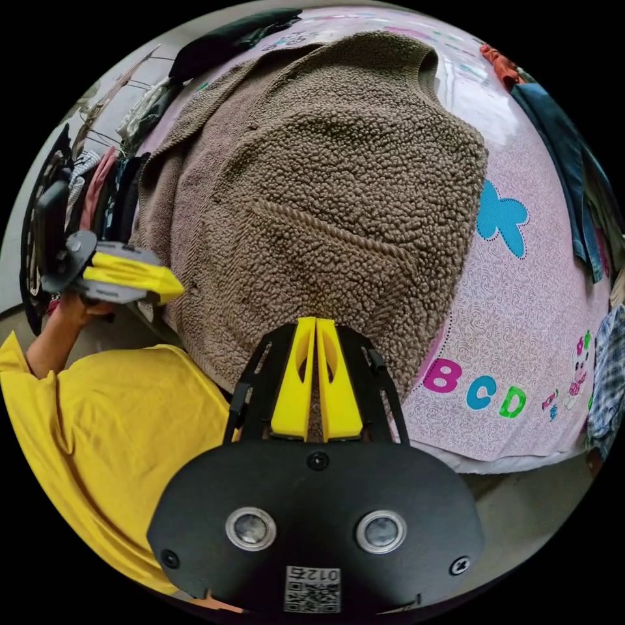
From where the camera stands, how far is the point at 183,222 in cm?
19.0

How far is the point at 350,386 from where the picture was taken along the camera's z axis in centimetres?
7.4

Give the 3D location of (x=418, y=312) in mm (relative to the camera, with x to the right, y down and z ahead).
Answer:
(70, -4, 109)

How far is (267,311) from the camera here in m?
0.15

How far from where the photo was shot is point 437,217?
9.7cm

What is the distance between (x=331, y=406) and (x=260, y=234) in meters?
0.14

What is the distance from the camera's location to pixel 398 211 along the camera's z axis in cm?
10.5

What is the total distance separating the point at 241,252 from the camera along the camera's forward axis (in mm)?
147

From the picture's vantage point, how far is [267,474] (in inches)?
1.57

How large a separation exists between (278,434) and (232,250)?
154 mm

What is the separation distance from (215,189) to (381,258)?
19.2 centimetres

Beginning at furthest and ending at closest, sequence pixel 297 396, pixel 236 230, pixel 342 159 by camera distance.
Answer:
pixel 236 230, pixel 342 159, pixel 297 396

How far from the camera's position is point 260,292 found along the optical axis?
0.485 feet

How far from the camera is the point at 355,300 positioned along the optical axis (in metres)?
0.12

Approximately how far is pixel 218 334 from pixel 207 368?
0.06 m

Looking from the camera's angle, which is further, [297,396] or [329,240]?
[329,240]

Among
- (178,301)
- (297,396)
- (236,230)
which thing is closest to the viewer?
(297,396)

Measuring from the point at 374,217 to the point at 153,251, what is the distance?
315 mm

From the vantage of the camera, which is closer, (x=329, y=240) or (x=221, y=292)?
(x=329, y=240)

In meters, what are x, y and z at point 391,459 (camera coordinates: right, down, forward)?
(0.024, 0.043, 0.043)

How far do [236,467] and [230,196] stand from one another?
20.8 cm

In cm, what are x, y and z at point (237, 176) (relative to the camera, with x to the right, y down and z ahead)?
(-7.7, -14.5, 14.5)
